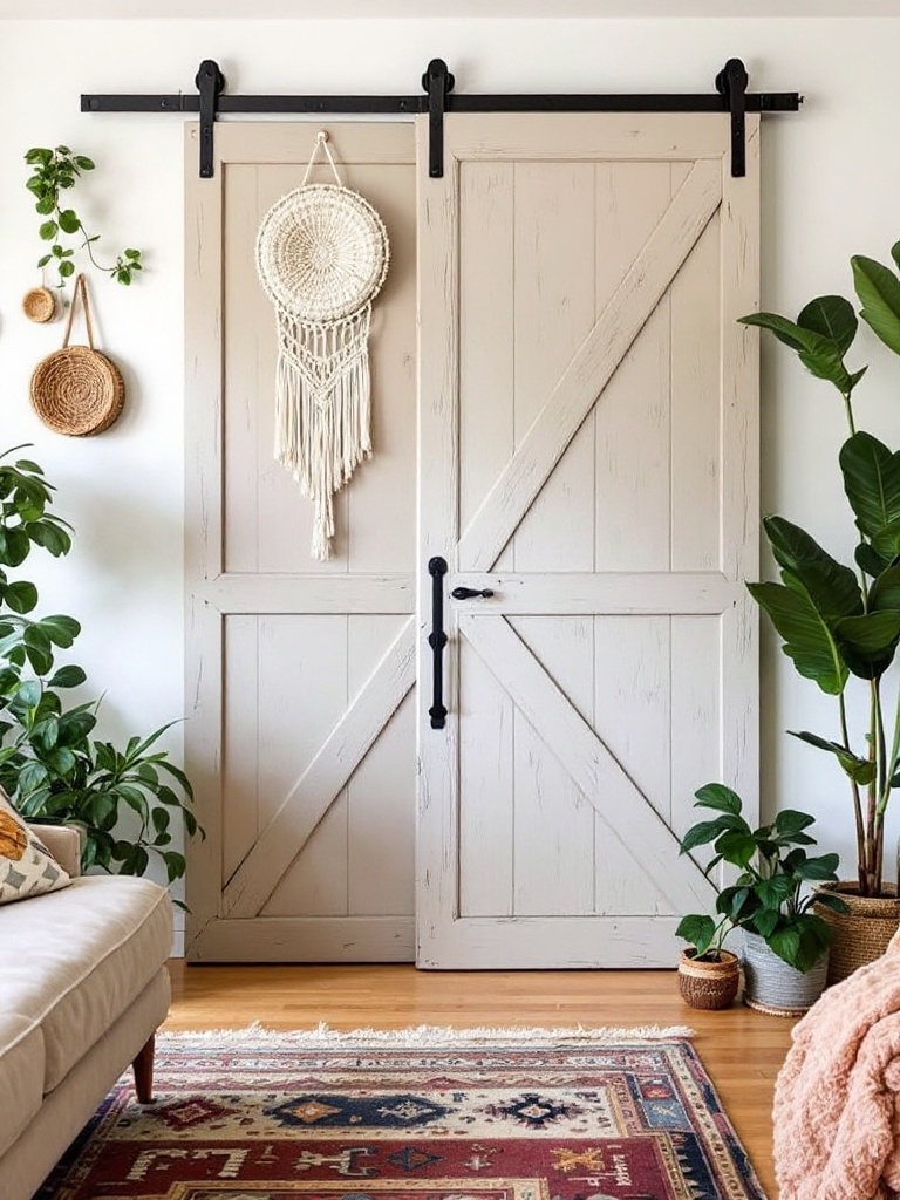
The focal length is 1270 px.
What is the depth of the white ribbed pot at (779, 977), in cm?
335.9
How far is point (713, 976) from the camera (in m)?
3.38
